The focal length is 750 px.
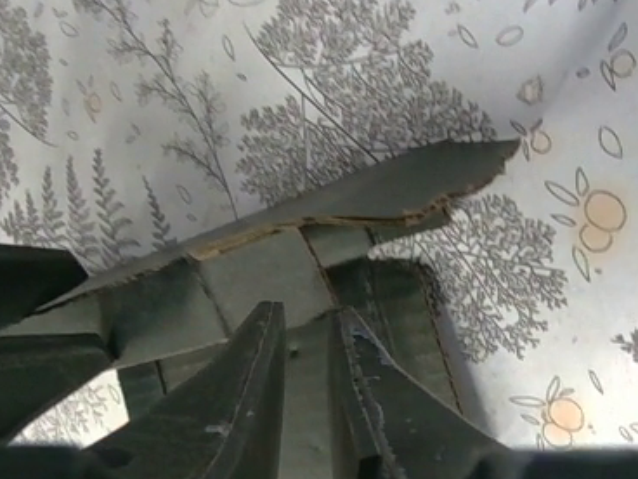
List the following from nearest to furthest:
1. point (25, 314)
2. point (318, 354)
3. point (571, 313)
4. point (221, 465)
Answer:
point (221, 465), point (571, 313), point (25, 314), point (318, 354)

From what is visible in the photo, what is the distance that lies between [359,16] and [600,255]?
0.10m

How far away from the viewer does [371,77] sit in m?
0.23

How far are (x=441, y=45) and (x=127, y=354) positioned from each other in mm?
123

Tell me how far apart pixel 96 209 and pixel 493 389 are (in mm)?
181

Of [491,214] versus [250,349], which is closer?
[250,349]

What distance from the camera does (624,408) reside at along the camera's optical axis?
0.667 feet

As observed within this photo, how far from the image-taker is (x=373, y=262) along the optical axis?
23.2 centimetres

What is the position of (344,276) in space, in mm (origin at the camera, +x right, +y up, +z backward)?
(8, -12, -245)

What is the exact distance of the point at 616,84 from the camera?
18.7 cm

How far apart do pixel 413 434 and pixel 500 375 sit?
0.15 m

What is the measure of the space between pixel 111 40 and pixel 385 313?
0.15 metres

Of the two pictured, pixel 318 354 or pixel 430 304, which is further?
pixel 318 354

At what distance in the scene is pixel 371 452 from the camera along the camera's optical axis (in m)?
0.08

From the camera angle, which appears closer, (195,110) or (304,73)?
(304,73)

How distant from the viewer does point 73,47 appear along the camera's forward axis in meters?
0.30

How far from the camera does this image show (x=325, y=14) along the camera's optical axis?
23.0 cm

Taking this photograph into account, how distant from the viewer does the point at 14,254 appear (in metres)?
0.21

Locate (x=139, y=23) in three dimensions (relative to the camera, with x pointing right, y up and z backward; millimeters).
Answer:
(-67, 81, -278)

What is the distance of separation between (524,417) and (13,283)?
154 millimetres

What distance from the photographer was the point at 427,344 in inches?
8.83

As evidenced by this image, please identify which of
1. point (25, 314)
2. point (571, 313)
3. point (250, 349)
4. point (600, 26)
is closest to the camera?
point (250, 349)

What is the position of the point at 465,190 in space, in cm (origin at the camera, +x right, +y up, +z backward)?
(4.0, 1.4, -20.7)
